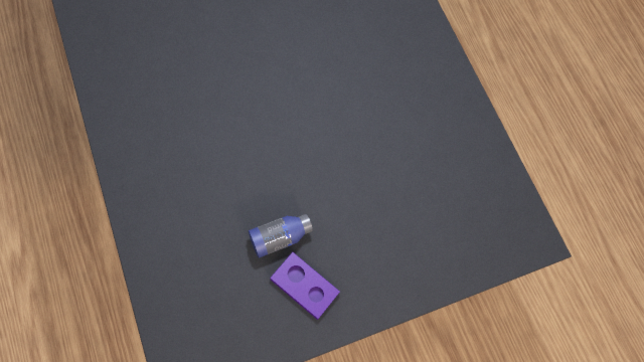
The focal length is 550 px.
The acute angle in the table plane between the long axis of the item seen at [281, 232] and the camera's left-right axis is 23 degrees.
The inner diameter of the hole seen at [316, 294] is 0.025 m.
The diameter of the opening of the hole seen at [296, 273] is 0.027 m.
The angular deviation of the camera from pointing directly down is 21 degrees.
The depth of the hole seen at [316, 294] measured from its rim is 0.010 m.
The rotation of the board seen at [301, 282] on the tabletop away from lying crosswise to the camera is 39 degrees.
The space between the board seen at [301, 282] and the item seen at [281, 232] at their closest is 0.011 m.
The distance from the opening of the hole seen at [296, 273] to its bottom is 0.011 m.
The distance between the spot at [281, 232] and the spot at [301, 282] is 0.084 m.
